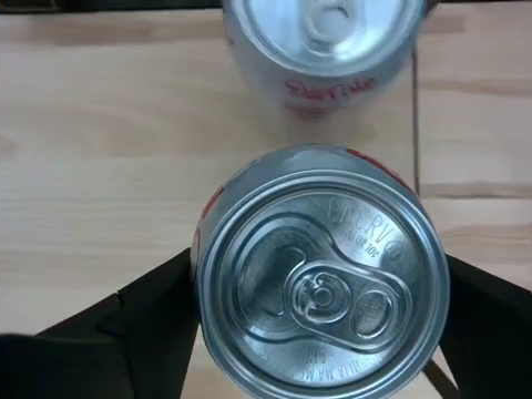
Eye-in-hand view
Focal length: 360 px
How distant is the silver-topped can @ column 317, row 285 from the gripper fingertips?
~1.2 inches
